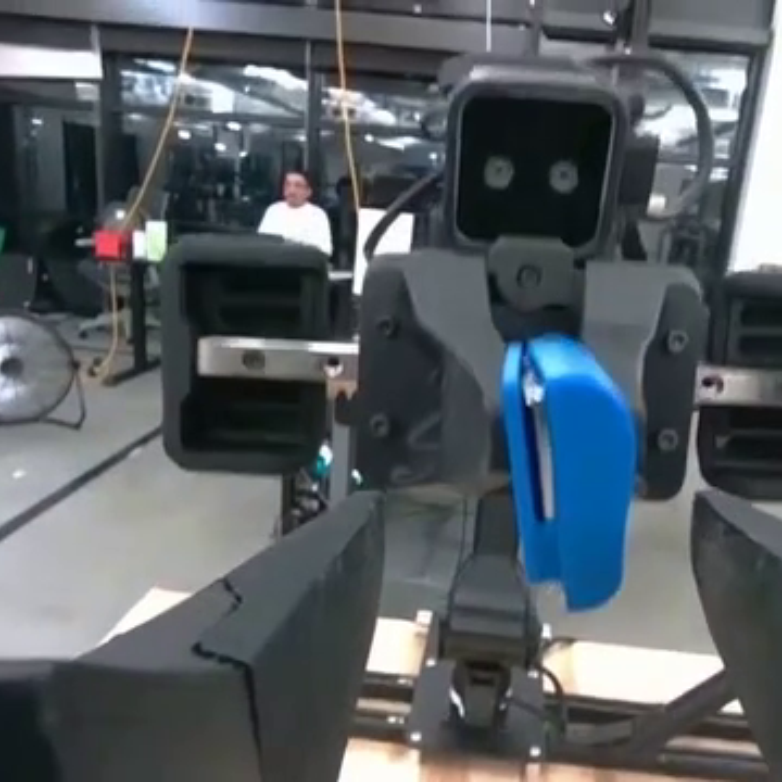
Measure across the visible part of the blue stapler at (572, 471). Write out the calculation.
True size ~ 1.7 cm
Edge pixels: (513, 479), (634, 464)
Size in pixels = sqrt((634 - 513)**2 + (479 - 464)**2) = 122 px
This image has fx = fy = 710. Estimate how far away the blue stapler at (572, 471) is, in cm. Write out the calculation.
Depth = focal length * true size / size in pixels = 710 * 1.7 / 122 = 9.9 cm
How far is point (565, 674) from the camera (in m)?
0.749
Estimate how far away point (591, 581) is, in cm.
9.8
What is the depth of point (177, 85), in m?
4.788
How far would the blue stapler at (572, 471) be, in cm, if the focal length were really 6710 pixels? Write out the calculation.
Depth = focal length * true size / size in pixels = 6710 * 1.7 / 122 = 93.5 cm
